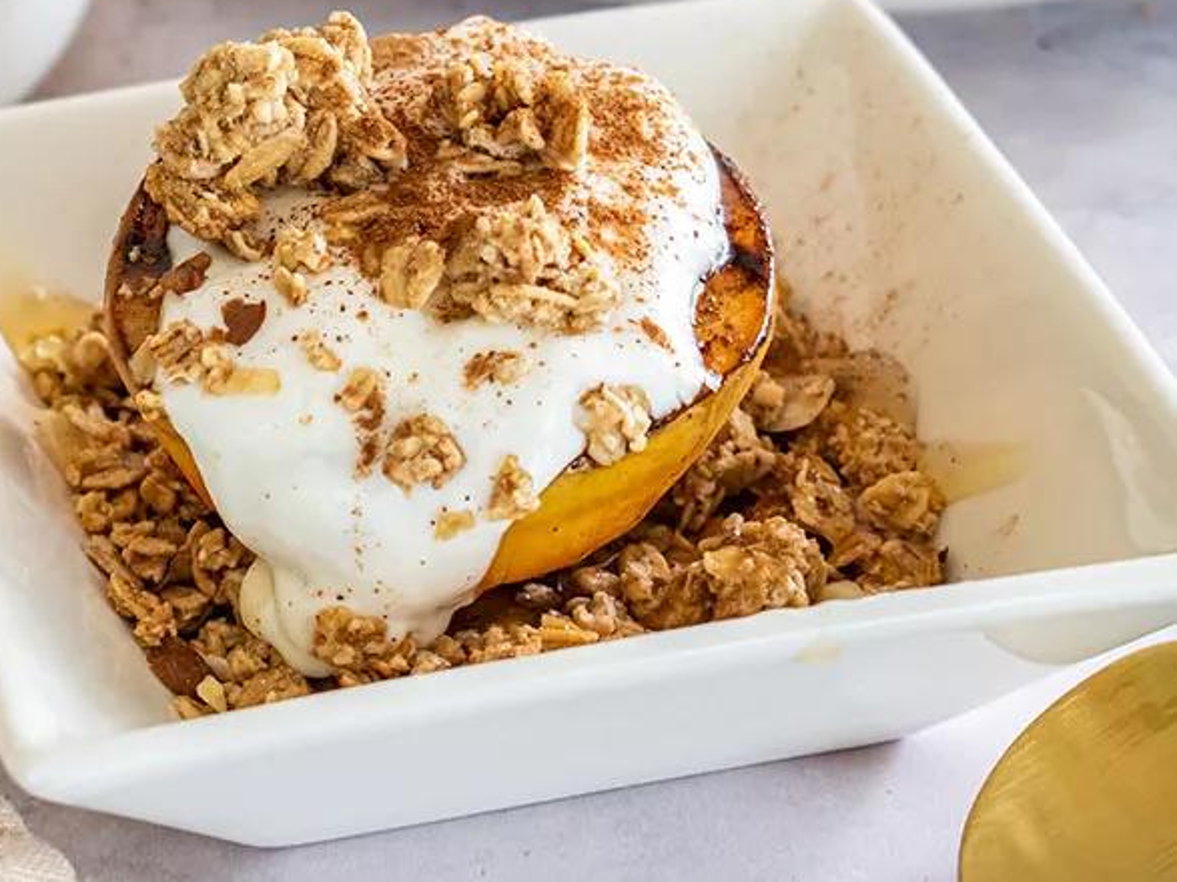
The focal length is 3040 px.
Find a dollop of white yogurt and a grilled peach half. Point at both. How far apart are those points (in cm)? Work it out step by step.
Dollop of white yogurt: at (420, 371), depth ~ 33.0 cm
Grilled peach half: at (586, 484), depth ~ 33.1 cm
Gap in the image plane ~ 2.2 cm
Depth gap = 33.1 - 33.0 = 0.1 cm
Distance = sqrt(gap in the image plane**2 + depth gap**2) = sqrt(2.2**2 + 0.1**2) = 2.2 cm
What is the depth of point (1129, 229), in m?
0.456
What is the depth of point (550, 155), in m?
0.341
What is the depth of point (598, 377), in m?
0.329
